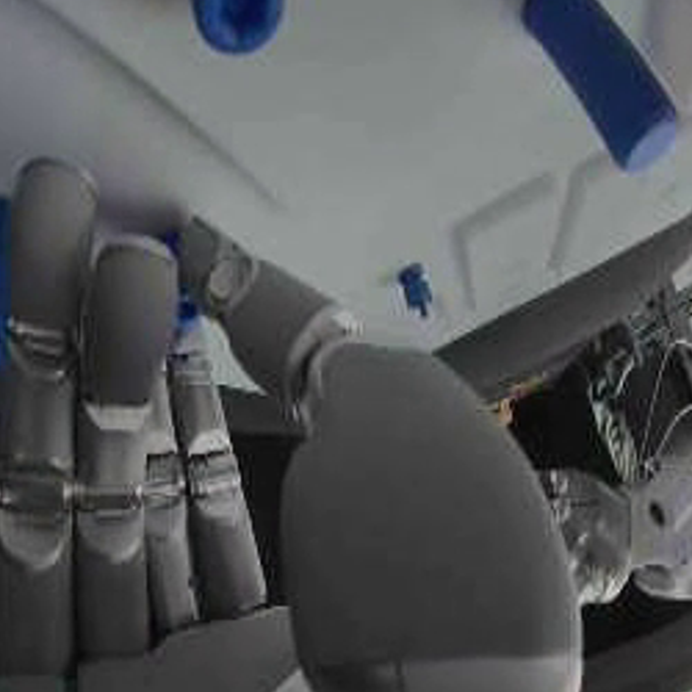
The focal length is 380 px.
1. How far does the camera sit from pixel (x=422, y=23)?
7.8 cm
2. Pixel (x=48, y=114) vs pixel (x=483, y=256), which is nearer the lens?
Pixel (x=48, y=114)
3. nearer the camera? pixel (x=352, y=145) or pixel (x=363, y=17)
Pixel (x=363, y=17)
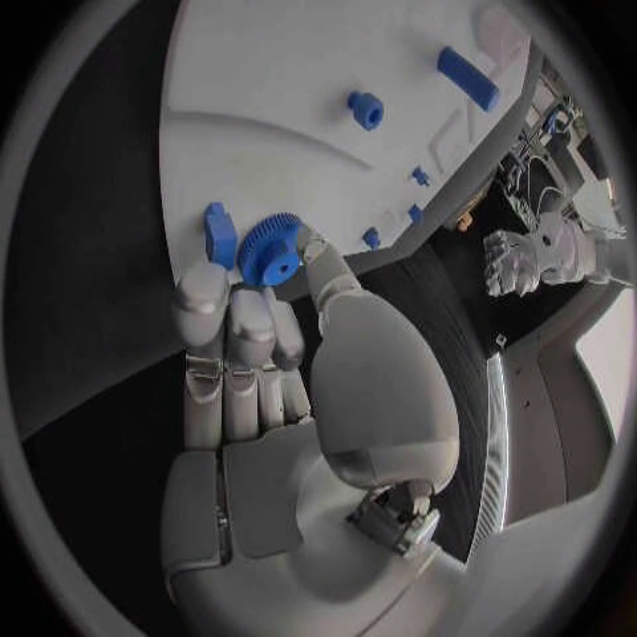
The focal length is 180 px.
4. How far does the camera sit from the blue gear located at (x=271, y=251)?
12.1 cm
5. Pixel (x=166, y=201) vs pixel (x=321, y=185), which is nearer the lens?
Pixel (x=166, y=201)
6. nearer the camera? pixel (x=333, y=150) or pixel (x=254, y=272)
Pixel (x=333, y=150)
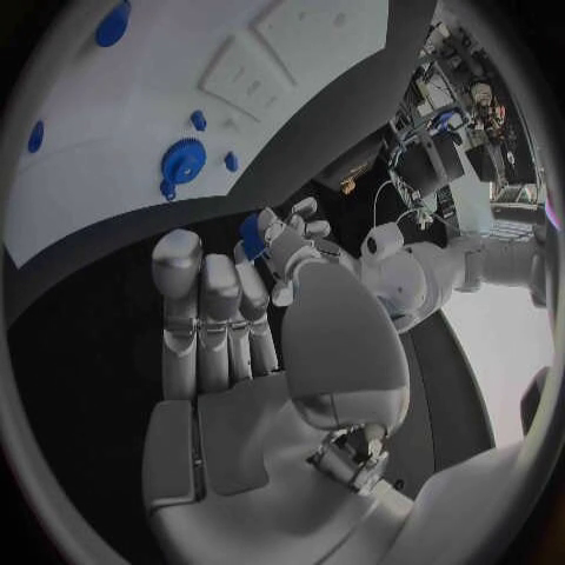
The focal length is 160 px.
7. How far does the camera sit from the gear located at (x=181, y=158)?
14.4 cm
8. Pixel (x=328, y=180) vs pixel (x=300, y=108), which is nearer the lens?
Pixel (x=300, y=108)
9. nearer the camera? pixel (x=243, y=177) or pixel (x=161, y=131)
Pixel (x=161, y=131)
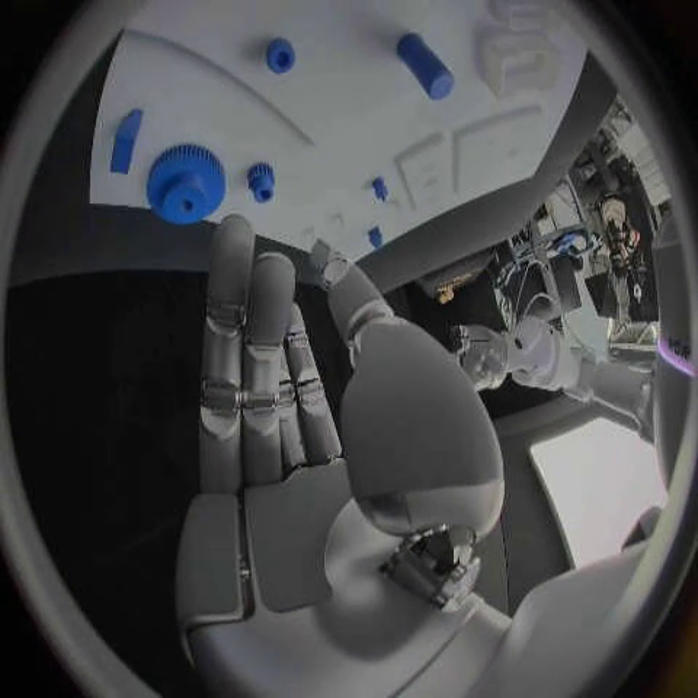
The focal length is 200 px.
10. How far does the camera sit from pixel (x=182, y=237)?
15.0 cm
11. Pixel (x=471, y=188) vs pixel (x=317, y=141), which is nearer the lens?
Pixel (x=317, y=141)
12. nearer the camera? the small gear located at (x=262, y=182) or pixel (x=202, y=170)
Pixel (x=202, y=170)
